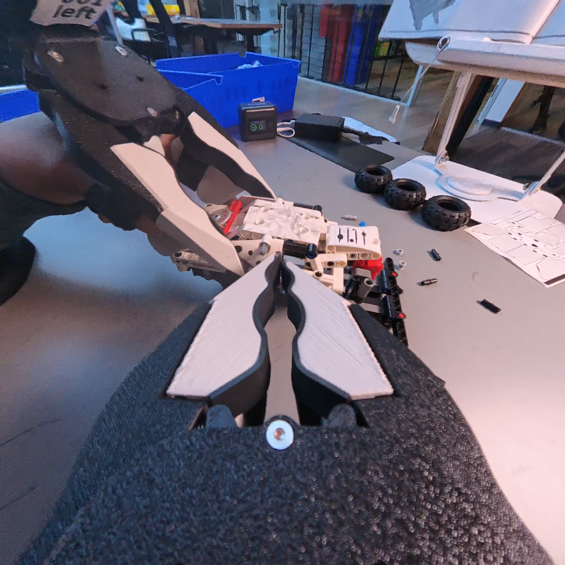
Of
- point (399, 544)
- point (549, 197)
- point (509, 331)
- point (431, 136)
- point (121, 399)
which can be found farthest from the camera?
point (431, 136)

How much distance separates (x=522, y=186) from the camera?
380 millimetres

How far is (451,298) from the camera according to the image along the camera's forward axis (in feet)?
0.779

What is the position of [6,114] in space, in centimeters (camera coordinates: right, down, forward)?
(-39.9, -24.3, 34.2)

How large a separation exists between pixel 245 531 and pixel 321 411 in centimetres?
3.9

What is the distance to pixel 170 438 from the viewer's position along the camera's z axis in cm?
5.5

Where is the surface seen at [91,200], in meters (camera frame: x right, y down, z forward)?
(-0.118, -0.051, 0.147)

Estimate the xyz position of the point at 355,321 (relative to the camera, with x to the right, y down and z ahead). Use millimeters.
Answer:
(27, 15, 88)

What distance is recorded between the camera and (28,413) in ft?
0.544

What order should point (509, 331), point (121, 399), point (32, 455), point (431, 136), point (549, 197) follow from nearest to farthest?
point (121, 399) < point (32, 455) < point (509, 331) < point (549, 197) < point (431, 136)

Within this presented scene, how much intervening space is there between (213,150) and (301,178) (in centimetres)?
25.1

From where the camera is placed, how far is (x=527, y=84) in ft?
8.094

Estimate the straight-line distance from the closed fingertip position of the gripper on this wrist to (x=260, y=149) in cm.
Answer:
41.6

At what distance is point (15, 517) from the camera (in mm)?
132

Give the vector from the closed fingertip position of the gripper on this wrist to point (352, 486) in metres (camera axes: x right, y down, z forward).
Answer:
(0.013, 0.053, -0.108)

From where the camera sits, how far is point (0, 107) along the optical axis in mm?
334

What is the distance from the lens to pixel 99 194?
142 millimetres

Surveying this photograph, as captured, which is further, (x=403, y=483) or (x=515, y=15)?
(x=515, y=15)

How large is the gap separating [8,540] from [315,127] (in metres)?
0.647

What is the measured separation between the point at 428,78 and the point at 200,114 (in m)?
5.815

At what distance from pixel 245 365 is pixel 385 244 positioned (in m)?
0.268

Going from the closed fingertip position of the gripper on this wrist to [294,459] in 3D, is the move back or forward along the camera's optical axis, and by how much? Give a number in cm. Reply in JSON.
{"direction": "back", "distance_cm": 10.4}

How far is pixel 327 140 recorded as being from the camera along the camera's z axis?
0.520 metres

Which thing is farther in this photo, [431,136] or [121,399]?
[431,136]

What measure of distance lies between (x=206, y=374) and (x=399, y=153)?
1.835ft

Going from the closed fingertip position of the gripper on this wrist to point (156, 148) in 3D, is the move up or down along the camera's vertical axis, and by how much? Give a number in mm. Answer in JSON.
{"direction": "up", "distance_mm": 78}

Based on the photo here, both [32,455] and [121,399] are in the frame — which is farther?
[32,455]
